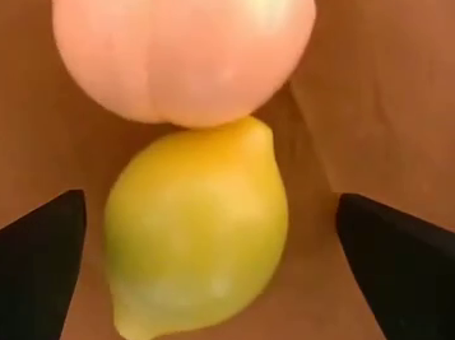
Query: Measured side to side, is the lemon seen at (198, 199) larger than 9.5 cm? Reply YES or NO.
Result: NO
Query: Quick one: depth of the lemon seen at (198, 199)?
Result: About 88 mm.
